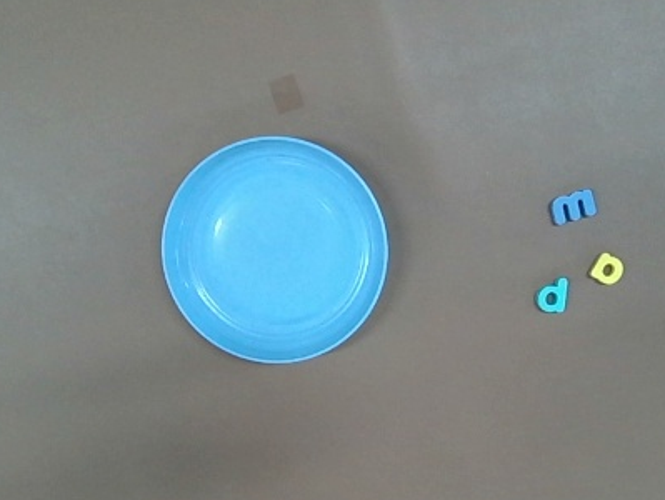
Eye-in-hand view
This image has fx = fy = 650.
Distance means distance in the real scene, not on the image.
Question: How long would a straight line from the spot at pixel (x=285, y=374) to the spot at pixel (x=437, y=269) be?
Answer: approx. 16.9 cm

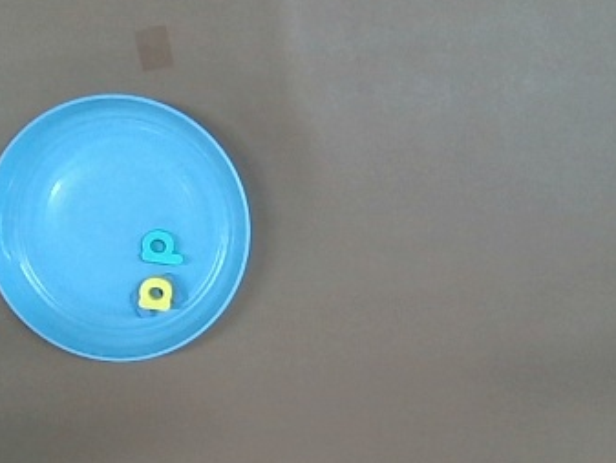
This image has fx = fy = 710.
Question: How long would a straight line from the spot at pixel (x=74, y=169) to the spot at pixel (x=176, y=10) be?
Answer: approx. 14.0 cm

